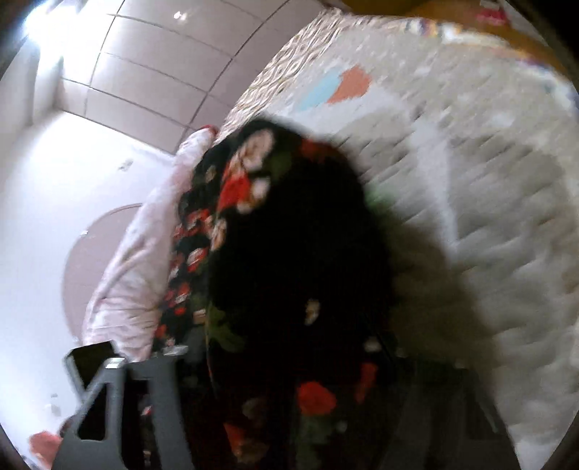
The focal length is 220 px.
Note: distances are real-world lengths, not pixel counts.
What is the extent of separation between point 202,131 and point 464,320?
147.9 centimetres

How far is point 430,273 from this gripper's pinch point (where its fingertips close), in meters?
0.085

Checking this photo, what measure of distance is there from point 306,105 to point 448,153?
0.968 feet

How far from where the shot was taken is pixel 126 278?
0.630 m

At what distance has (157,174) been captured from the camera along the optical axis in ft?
6.439

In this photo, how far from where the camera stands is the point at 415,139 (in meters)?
0.130

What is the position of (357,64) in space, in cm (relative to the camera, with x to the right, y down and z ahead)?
(10.9, -27.6, 23.5)

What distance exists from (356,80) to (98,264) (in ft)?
6.037

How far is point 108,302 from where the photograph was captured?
23.18 inches

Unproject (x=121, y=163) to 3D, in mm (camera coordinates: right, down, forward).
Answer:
(-1673, -867, 1699)

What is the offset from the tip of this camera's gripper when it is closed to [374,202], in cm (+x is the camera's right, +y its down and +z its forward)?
(6.3, -6.9, 1.9)

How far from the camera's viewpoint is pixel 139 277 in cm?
65.2

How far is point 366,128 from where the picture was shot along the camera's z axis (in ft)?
0.588

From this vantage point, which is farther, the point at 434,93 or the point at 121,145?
the point at 121,145

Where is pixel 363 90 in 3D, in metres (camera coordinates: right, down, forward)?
(0.092, -0.185, 0.201)

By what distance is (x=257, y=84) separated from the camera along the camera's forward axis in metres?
0.916

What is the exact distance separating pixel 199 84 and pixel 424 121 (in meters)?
2.176

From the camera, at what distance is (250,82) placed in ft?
5.184

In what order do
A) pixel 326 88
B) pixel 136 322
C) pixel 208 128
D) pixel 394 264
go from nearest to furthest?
pixel 394 264, pixel 326 88, pixel 136 322, pixel 208 128

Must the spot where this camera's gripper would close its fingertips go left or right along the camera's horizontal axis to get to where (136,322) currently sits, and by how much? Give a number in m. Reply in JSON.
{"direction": "left", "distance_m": 0.514}

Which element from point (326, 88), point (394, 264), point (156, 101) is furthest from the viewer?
point (156, 101)

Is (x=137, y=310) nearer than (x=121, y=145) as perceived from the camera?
Yes

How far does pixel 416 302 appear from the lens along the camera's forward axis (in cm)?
10.3

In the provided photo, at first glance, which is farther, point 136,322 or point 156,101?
point 156,101

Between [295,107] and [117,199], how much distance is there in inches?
77.27

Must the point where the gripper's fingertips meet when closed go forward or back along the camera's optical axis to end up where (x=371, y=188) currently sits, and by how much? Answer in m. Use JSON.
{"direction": "forward", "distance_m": 0.025}

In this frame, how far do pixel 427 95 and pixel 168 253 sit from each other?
84.0 cm
